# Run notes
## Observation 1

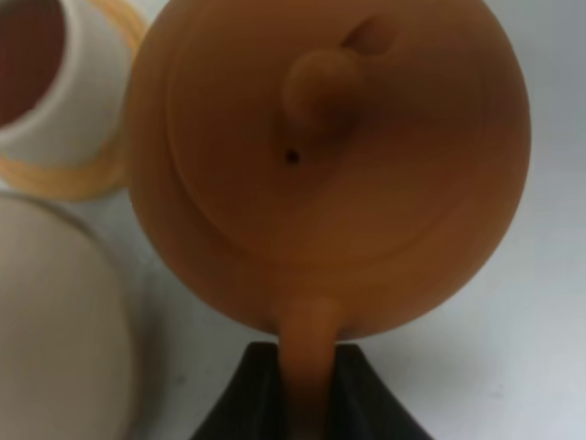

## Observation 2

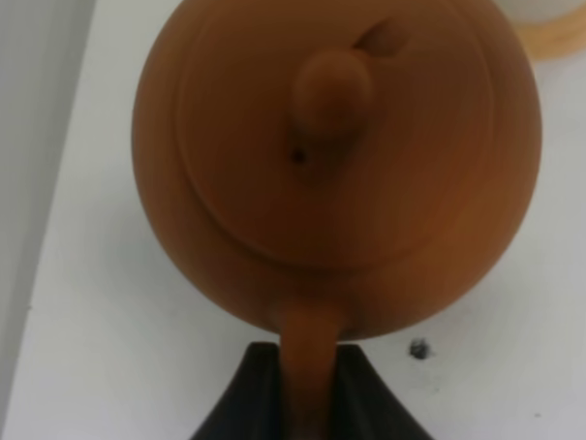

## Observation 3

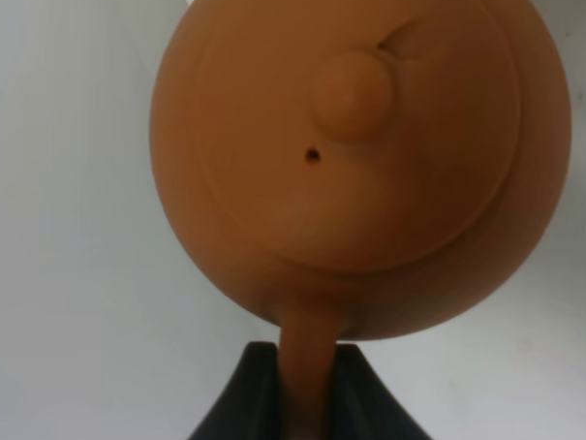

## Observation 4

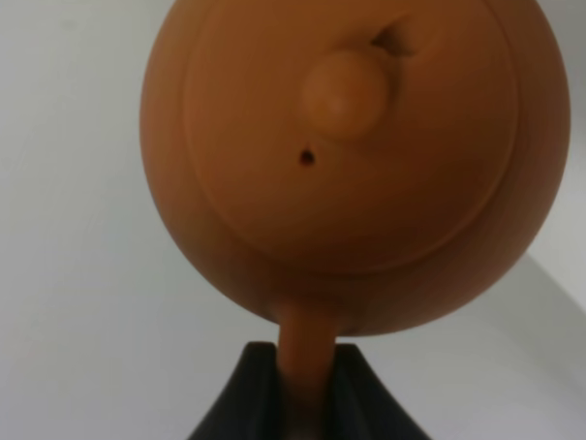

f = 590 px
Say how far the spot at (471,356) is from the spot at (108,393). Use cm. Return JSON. {"result_cm": 19.8}
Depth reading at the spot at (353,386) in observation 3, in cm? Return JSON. {"result_cm": 8.7}
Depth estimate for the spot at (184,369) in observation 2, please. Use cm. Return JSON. {"result_cm": 25.0}
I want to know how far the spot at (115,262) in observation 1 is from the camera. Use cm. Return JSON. {"result_cm": 18.6}
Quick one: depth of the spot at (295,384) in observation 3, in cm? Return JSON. {"result_cm": 9.7}
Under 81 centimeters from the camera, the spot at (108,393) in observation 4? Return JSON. {"result": true}
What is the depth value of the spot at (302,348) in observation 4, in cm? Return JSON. {"result_cm": 9.9}
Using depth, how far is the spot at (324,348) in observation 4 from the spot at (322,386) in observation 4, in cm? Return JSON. {"result_cm": 0.6}
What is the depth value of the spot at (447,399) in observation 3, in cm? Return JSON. {"result_cm": 24.5}
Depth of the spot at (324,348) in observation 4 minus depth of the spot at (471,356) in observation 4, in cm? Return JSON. {"result_cm": -20.2}
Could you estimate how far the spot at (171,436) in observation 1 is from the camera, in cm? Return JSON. {"result_cm": 18.2}
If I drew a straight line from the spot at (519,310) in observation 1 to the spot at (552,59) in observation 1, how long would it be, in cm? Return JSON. {"result_cm": 7.0}
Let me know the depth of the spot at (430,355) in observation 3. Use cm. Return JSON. {"result_cm": 24.5}
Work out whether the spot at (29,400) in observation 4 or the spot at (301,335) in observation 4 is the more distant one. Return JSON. {"result": "spot at (29,400) in observation 4"}
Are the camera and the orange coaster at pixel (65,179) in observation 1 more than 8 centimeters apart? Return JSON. {"result": true}
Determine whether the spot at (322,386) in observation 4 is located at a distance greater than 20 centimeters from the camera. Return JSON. {"result": false}
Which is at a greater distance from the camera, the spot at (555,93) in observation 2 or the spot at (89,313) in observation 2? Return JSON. {"result": "spot at (89,313) in observation 2"}
